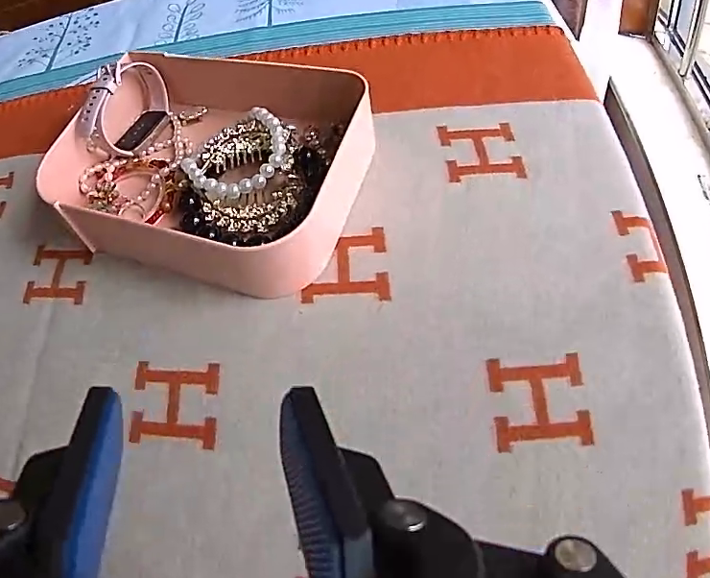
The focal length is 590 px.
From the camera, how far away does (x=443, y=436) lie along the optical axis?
0.255 meters

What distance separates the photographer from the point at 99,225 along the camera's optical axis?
29.3 cm

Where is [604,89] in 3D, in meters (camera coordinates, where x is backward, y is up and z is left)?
(-0.831, 0.295, -0.410)

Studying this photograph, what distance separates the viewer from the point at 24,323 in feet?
1.009

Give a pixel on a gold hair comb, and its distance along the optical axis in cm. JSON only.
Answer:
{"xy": [247, 161], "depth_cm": 33.6}

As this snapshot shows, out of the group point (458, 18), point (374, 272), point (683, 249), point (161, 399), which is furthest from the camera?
point (683, 249)

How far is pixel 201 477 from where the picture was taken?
0.838ft

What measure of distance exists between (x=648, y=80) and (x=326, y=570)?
98.4cm

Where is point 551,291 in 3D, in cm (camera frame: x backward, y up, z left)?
(-28.4, -0.2, -10.0)

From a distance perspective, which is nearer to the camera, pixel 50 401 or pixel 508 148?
pixel 50 401

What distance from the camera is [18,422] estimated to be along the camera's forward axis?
27.5 cm

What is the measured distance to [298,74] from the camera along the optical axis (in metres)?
0.325

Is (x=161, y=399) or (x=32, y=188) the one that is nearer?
(x=161, y=399)

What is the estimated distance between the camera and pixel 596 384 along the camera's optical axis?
10.15 inches

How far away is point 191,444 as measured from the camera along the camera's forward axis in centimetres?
26.4

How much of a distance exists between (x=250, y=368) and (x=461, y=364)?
3.98 inches

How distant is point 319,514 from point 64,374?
25.2cm

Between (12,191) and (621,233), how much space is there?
1.313 ft
